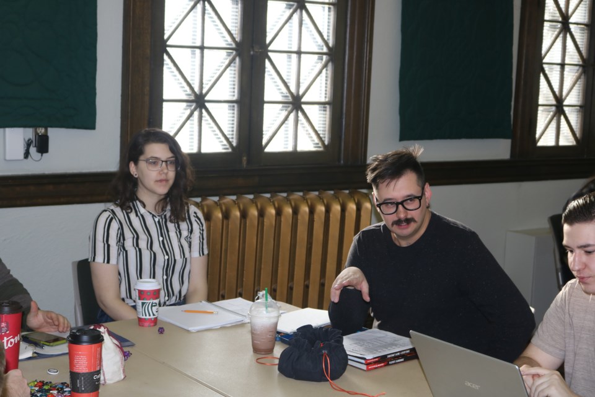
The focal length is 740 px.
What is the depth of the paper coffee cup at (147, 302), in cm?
233.2
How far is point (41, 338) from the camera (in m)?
2.133
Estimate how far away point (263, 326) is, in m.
2.125
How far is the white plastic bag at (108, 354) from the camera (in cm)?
187.1
